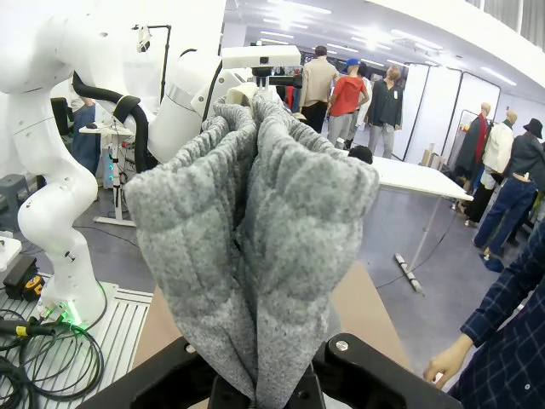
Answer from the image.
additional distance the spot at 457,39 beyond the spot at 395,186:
1.65 meters
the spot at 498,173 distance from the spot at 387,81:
1.98 meters
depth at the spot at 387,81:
3.87 meters
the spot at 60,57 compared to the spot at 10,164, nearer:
the spot at 60,57
